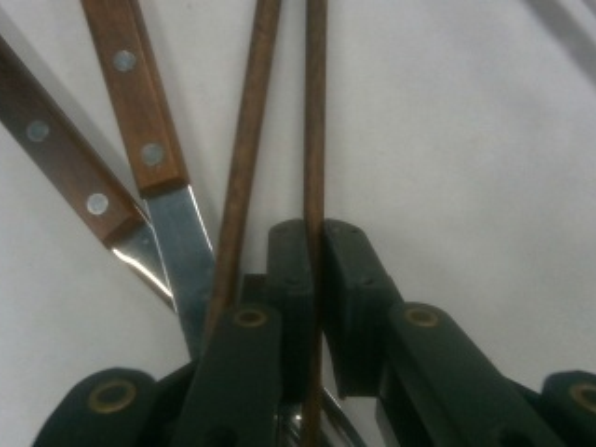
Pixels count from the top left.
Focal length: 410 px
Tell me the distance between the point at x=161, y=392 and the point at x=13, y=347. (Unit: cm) 8.3 centimeters.
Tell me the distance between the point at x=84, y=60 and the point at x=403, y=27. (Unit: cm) 9.5 centimeters.
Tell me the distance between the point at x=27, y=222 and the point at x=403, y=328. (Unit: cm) 10.9 centimeters.
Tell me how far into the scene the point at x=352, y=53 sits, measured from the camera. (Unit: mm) 118 millimeters.
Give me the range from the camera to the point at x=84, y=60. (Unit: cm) 11.8 centimeters.
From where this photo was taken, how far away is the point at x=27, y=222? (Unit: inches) 4.5 inches.
